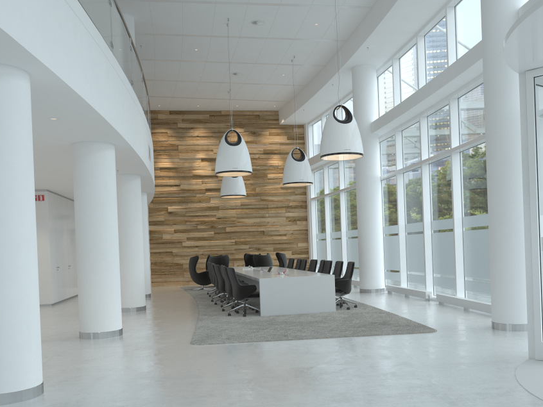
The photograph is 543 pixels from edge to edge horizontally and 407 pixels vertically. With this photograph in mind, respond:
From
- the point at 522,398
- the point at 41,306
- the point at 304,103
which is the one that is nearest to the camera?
the point at 522,398

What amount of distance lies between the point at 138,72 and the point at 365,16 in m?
5.62

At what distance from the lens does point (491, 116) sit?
8.31 meters

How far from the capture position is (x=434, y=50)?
12.8 meters

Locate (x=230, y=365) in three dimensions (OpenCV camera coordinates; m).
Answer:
(-0.47, 1.85, 6.41)

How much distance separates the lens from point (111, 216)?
917cm

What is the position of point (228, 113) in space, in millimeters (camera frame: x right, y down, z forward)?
(-1667, -3478, 22468)

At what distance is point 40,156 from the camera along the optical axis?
10.3 meters

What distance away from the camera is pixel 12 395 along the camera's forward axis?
5124mm

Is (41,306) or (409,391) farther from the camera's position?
(41,306)

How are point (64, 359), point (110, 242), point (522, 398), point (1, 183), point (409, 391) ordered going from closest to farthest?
point (522, 398)
point (409, 391)
point (1, 183)
point (64, 359)
point (110, 242)

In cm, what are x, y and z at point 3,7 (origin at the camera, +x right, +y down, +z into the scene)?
(-208, -152, 465)

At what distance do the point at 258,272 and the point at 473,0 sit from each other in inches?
287

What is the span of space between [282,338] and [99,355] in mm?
2515

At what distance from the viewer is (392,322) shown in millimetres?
9263

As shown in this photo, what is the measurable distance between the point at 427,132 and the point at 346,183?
6.19 m

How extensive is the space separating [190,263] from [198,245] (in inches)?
123

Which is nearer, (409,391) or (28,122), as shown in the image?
(409,391)

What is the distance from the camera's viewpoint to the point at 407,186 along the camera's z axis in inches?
569

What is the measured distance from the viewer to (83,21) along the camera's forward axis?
685 cm

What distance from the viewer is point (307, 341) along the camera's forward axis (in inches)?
307

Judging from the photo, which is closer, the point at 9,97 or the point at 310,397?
the point at 310,397

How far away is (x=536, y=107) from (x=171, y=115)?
17.5 meters
